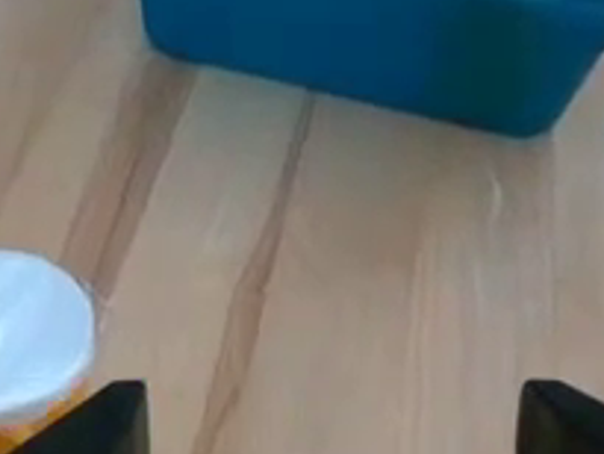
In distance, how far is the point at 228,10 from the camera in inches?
14.06

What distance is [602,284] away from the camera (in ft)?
1.084

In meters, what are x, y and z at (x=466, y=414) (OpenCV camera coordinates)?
(0.049, 0.056, 0.286)

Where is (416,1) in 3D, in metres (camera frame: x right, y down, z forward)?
(0.039, -0.077, 0.336)

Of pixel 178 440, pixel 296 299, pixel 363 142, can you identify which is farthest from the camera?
pixel 363 142

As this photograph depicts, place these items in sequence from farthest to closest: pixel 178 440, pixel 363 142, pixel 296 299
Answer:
pixel 363 142 > pixel 296 299 > pixel 178 440

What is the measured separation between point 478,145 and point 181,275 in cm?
13.2

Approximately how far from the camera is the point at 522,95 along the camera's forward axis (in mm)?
357

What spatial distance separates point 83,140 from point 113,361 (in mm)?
97

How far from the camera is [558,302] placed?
0.322m

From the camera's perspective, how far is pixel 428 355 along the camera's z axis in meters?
0.299

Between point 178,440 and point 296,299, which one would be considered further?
point 296,299

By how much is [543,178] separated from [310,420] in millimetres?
143

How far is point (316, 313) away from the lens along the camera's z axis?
30.4 centimetres

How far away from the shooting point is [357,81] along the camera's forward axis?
1.211 feet

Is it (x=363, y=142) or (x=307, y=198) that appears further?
(x=363, y=142)

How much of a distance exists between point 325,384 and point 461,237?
0.082 meters

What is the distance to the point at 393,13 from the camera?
342 mm

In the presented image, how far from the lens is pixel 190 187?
1.094 ft

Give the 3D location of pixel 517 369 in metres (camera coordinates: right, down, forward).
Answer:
(0.066, 0.045, 0.300)

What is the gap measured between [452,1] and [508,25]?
0.83 inches

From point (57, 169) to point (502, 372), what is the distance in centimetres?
16.4
